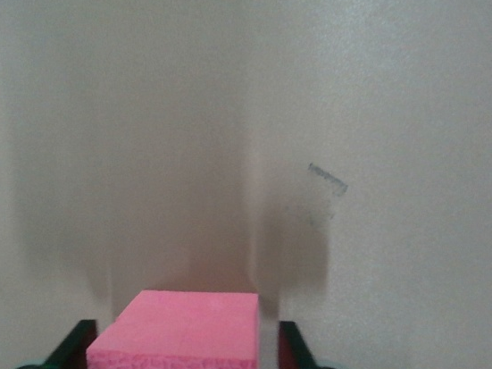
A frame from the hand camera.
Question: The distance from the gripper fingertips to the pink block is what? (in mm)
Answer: 58

